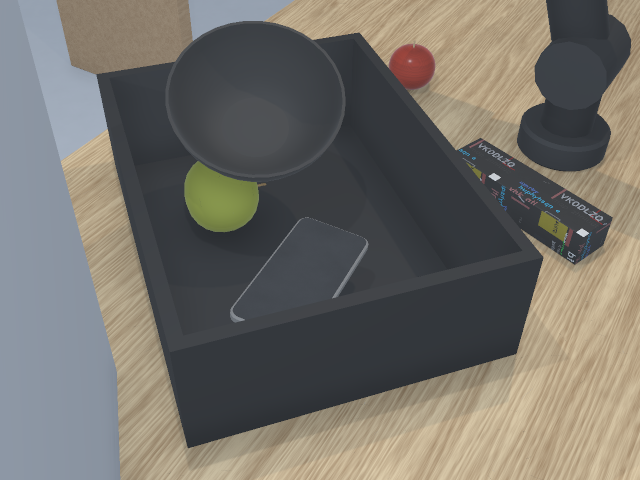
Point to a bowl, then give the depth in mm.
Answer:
(255, 100), 796 mm

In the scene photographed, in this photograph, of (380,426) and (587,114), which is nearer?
(380,426)

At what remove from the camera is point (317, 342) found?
586mm

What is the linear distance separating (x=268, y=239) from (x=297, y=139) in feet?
0.353

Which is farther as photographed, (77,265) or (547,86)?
(547,86)

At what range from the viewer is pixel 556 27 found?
82.0 cm

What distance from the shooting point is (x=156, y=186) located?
86.3 cm

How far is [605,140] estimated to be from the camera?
34.88 inches

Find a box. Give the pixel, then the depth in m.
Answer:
[539,203], 0.790 m

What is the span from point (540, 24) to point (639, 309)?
589 mm

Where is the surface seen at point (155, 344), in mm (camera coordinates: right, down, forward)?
(-149, 95, 698)

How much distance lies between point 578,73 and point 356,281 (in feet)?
1.081

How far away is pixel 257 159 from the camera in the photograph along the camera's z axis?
0.772 metres

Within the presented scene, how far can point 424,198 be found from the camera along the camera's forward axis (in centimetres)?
78.5

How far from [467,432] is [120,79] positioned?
0.503 m

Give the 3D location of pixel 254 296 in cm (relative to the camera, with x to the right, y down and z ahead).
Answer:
(-5.6, 4.8, 66.0)

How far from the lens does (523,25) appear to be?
116.8 centimetres

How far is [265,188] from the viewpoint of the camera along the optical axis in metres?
0.863

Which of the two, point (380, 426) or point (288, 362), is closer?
point (288, 362)
